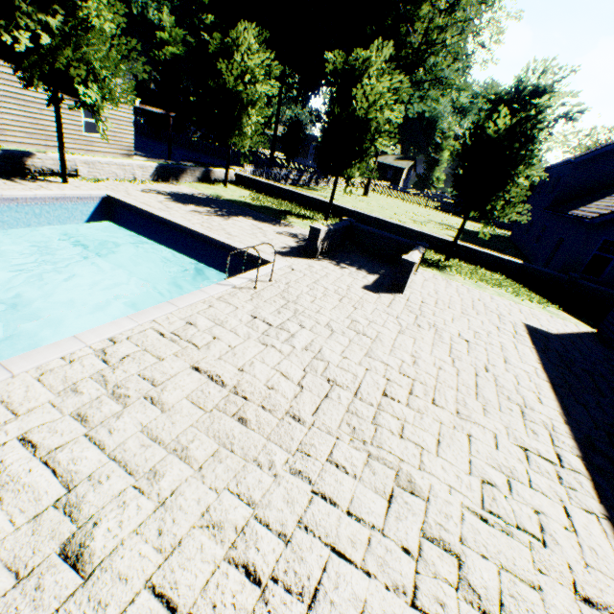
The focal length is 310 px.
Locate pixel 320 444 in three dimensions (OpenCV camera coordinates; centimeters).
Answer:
(17, 173, 386)

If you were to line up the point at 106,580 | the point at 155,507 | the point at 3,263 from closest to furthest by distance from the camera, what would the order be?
the point at 106,580, the point at 155,507, the point at 3,263

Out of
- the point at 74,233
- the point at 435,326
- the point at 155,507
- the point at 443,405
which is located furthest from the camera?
the point at 74,233

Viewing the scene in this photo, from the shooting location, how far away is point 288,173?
87.4ft

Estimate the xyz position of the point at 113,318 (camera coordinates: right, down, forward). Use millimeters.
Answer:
(-5618, 349, 8922)

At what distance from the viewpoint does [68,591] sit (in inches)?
87.5

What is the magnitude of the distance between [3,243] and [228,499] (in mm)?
11251

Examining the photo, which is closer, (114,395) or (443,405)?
(114,395)

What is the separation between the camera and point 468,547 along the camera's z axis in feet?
10.4

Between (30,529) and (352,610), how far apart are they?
8.84 feet

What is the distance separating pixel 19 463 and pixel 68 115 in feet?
67.1

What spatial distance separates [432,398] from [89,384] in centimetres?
507

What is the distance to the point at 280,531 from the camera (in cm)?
288

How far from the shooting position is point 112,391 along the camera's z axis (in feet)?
12.5

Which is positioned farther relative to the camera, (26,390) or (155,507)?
(26,390)

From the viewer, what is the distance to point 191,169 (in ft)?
56.5

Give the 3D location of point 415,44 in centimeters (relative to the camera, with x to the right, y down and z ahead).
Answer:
(960, -2313, 2706)

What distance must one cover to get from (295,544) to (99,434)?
233cm

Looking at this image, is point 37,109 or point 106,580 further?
point 37,109

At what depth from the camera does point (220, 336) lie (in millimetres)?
5363

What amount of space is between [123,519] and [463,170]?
15363mm

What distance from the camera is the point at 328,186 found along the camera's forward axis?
36.2 metres

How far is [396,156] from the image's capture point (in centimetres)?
6425
